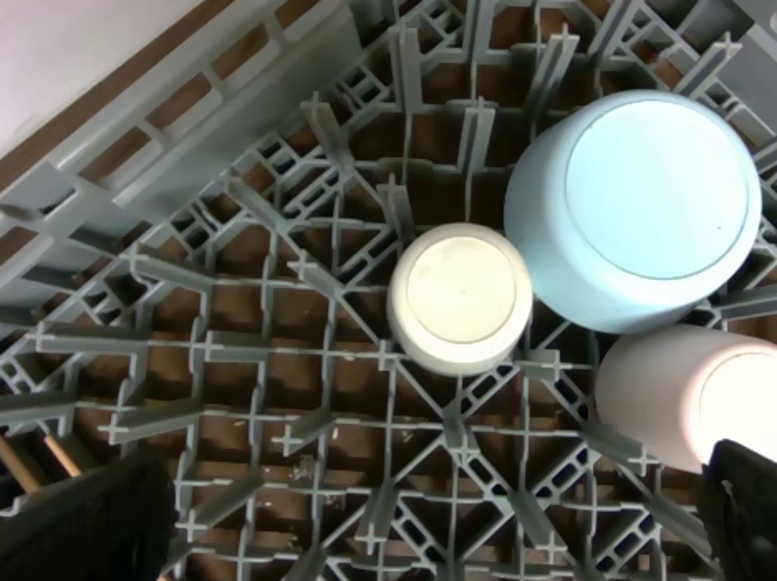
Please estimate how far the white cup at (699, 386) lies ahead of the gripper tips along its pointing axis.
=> Roughly 4.5 inches ahead of the tips.
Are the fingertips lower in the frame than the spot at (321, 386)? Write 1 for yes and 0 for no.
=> 1.
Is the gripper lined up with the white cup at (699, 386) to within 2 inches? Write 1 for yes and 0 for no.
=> 0
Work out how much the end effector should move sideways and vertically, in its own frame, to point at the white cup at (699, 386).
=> Go 4.4 inches to the right and 2.1 inches down.
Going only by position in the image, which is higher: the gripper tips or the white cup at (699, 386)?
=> In the image, the white cup at (699, 386) appears higher than the gripper tips.
